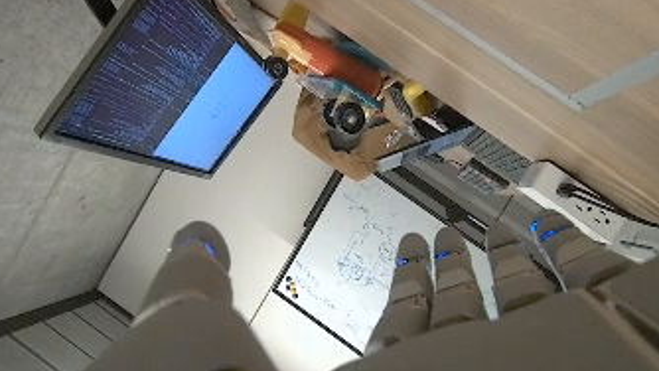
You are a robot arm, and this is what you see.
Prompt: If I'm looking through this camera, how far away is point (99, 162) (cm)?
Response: around 208 cm

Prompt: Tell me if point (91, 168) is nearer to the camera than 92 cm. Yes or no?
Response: no

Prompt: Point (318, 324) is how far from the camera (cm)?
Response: around 226 cm

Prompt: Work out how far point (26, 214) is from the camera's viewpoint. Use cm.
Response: around 182 cm

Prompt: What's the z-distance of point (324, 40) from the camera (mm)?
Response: around 863 mm

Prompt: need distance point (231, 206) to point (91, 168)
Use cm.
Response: around 77 cm

